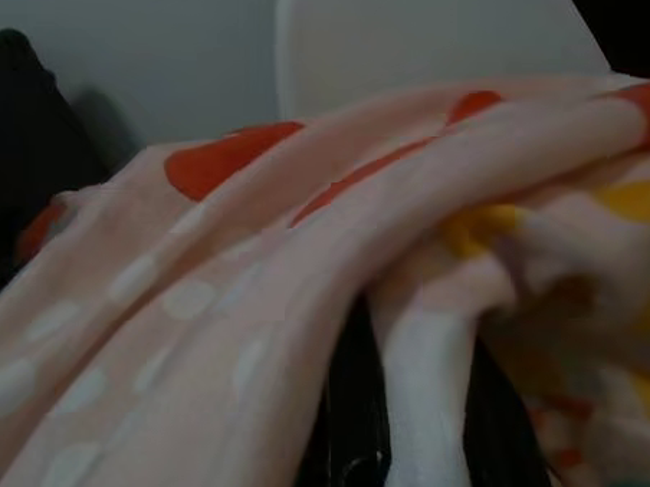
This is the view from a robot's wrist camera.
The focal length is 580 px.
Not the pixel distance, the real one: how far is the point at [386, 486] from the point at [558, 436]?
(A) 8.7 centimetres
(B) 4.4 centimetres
(B)
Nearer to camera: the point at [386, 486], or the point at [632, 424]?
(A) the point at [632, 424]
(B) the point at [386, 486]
(B)
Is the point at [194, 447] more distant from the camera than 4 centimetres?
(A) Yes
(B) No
(A)
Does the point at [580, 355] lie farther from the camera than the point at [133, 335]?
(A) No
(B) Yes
(A)
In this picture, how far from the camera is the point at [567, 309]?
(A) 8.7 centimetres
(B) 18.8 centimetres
(A)
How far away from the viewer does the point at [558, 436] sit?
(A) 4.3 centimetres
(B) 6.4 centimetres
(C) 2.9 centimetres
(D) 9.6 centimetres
(D)
